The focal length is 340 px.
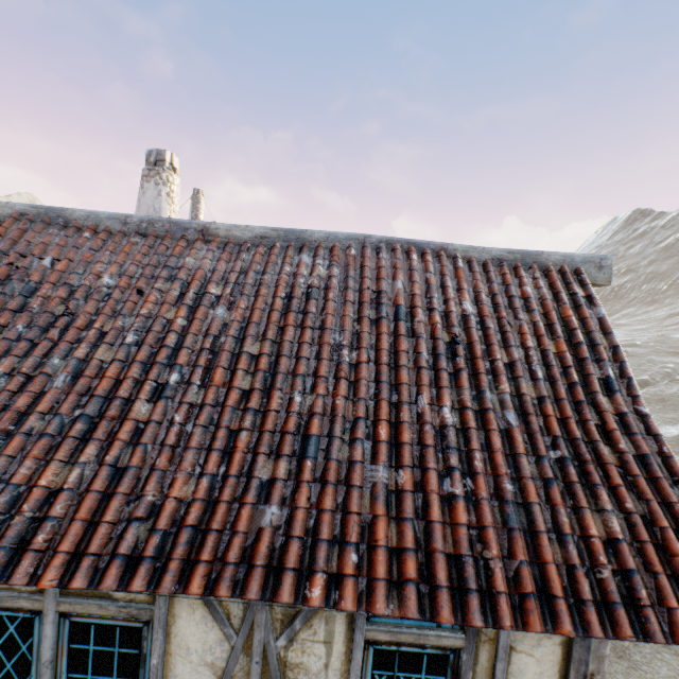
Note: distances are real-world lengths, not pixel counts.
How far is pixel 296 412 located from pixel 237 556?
46.1 inches

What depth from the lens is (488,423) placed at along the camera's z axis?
3.15 m

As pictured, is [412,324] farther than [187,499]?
Yes

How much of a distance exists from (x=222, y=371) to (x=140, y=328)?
1.09 m

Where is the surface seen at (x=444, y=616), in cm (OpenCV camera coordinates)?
(69, 184, 225)

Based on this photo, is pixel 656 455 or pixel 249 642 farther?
pixel 656 455

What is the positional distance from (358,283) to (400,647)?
11.4 feet

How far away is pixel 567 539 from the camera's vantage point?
2586 mm

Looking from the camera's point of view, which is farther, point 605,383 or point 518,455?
point 605,383

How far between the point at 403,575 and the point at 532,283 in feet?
12.2

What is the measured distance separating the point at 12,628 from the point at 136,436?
172cm

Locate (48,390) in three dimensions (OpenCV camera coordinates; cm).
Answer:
(-268, 47, 313)

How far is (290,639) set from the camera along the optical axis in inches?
106

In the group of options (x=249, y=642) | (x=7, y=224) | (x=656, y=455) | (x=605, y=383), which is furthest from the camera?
(x=7, y=224)

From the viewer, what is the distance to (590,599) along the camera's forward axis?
236 centimetres

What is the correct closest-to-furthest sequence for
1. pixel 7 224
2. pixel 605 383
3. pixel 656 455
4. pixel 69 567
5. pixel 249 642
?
pixel 69 567, pixel 249 642, pixel 656 455, pixel 605 383, pixel 7 224

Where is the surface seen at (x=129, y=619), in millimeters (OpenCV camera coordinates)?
(-1672, 2231, 2709)

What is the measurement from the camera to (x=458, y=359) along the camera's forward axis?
356cm

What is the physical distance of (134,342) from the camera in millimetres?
3510

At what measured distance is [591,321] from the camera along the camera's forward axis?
3.96 m

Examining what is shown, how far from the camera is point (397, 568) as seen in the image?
245cm

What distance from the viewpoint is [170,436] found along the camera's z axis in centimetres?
289

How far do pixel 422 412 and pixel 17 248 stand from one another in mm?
5127
